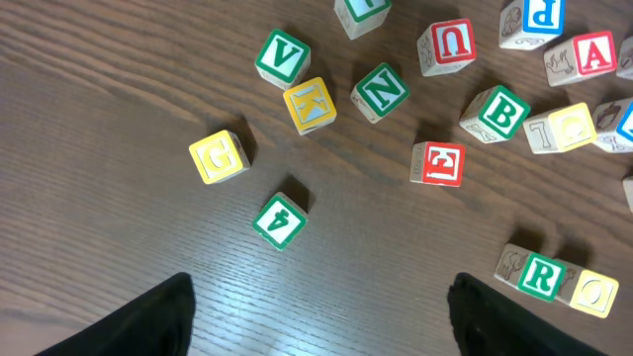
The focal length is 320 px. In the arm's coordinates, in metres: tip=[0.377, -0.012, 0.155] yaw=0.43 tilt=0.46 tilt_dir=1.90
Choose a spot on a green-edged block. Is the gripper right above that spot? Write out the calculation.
Green-edged block: pixel (544, 271)
Spot straight below the gripper: (308, 226)
Gap right in the image ≈ 0.176 m
Gap up in the image ≈ -0.032 m
Image right, in the arm's axes = (cos(yaw), sin(yaw)) = (cos(0.43), sin(0.43)) = (0.909, 0.417)
Image up, in the arm's axes = (-sin(yaw), cos(yaw)) = (-0.417, 0.909)
Move = gap right × image right + gap up × image up = 0.176 × (0.909, 0.417) + (-0.032) × (-0.417, 0.909) = (0.173, 0.044) m
Target = tip + move = (0.377, -0.012) + (0.173, 0.044) = (0.550, 0.032) m
Distance to move = √(0.173² + 0.044²) = 0.179 m
Lined up (within 0.02 m)? 0.179 ≥ 0.02, so no
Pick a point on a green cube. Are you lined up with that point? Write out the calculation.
Green cube: pixel (280, 222)
Spot straight below the gripper: (308, 226)
Gap right in the image ≈ -0.019 m
Gap up in the image ≈ 0.003 m
Image right, in the arm's axes = (cos(yaw), sin(yaw)) = (cos(0.43), sin(0.43)) = (0.909, 0.417)
Image up, in the arm's axes = (-sin(yaw), cos(yaw)) = (-0.417, 0.909)
Move = gap right × image right + gap up × image up = -0.019 × (0.909, 0.417) + 0.003 × (-0.417, 0.909) = (-0.019, -0.005) m
Target = tip + move = (0.377, -0.012) + (-0.019, -0.005) = (0.358, -0.017) m
Distance to move = √((-0.019)² + (-0.005)²) = 0.01965 m
Lined up (within 0.02 m)? 0.01965 < 0.02, so yes
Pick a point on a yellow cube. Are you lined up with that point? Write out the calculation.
Yellow cube: pixel (309, 100)
Spot straight below the gripper: (308, 226)
Gap right in the image ≈ -0.001 m
Gap up in the image ≈ 0.089 m
Image right, in the arm's axes = (cos(yaw), sin(yaw)) = (cos(0.43), sin(0.43)) = (0.909, 0.417)
Image up, in the arm's axes = (-sin(yaw), cos(yaw)) = (-0.417, 0.909)
Move = gap right × image right + gap up × image up = -0.001 × (0.909, 0.417) + 0.089 × (-0.417, 0.909) = (-0.038, 0.080) m
Target = tip + move = (0.377, -0.012) + (-0.038, 0.080) = (0.339, 0.068) m
Distance to move = √((-0.038)² + 0.080²) = 0.089 m
Lined up (within 0.02 m)? 0.089 ≥ 0.02, so no
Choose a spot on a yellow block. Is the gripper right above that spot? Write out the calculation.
Yellow block: pixel (596, 287)
Spot straight below the gripper: (308, 226)
Gap right in the image ≈ 0.214 m
Gap up in the image ≈ -0.043 m
Image right, in the arm's axes = (cos(yaw), sin(yaw)) = (cos(0.43), sin(0.43)) = (0.909, 0.417)
Image up, in the arm's axes = (-sin(yaw), cos(yaw)) = (-0.417, 0.909)
Move = gap right × image right + gap up × image up = 0.214 × (0.909, 0.417) + (-0.043) × (-0.417, 0.909) = (0.212, 0.050) m
Target = tip + move = (0.377, -0.012) + (0.212, 0.050) = (0.589, 0.038) m
Distance to move = √(0.212² + 0.050²) = 0.218 m
Lined up (within 0.02 m)? 0.218 ≥ 0.02, so no
